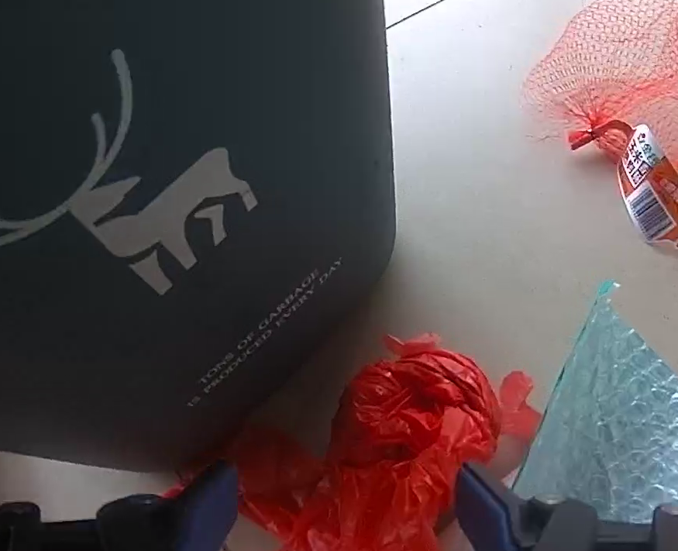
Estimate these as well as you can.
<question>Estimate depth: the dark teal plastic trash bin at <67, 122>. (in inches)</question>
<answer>~3.6 inches</answer>
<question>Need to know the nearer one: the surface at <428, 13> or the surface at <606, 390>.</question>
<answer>The surface at <606, 390></answer>
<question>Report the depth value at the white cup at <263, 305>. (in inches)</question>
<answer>I don't see a white cup.</answer>
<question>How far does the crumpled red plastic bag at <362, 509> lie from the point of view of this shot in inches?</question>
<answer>~8.1 inches</answer>
